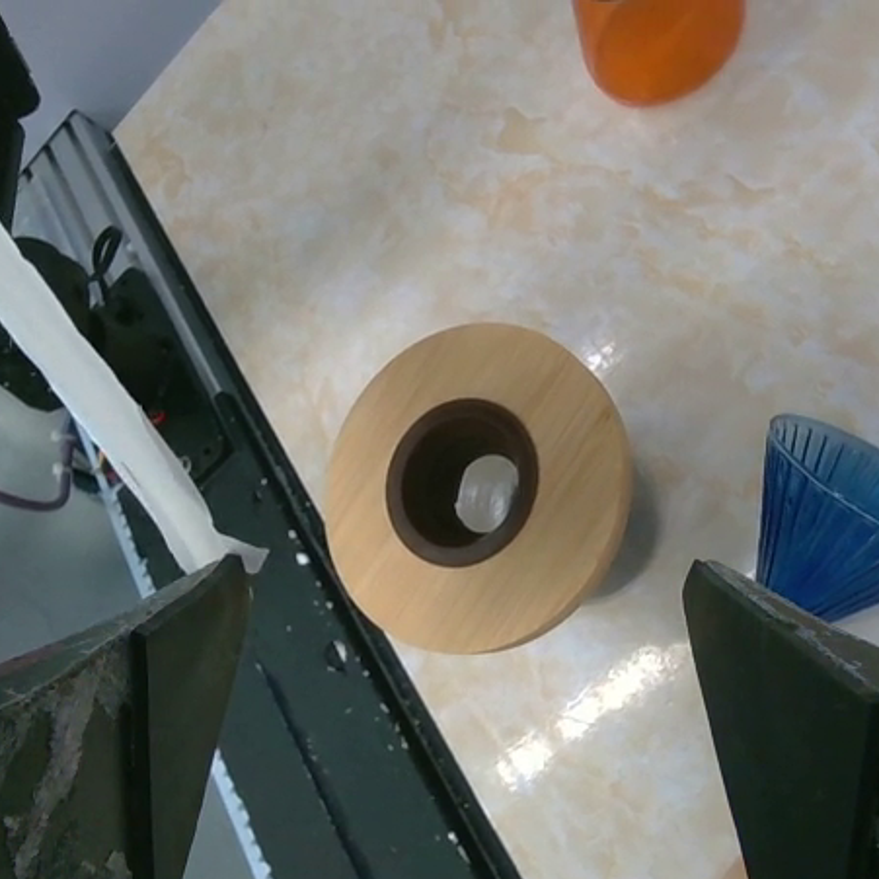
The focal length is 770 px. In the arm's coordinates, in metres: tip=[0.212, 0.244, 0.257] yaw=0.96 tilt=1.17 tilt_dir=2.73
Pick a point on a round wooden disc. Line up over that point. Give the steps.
Round wooden disc: pixel (488, 593)
Going straight down, the gripper lands at: (690, 635)
Offset right in the picture ≈ -0.042 m
Offset up in the picture ≈ 0.007 m
Picture right, in the arm's axes = (cos(yaw), sin(yaw)) = (cos(0.96), sin(0.96)) = (0.574, 0.819)
Picture up, in the arm's axes = (-sin(yaw), cos(yaw)) = (-0.819, 0.574)
Move = offset right × picture right + offset up × picture up = -0.042 × (0.574, 0.819) + 0.007 × (-0.819, 0.574) = (-0.030, -0.030) m
Goal = tip + move = (0.212, 0.244) + (-0.030, -0.030) = (0.182, 0.214) m
Length of the move = √((-0.030)² + (-0.030)²) = 0.042 m
Lined up before the move (within 0.02 m)? 0.042 ≥ 0.02, so no
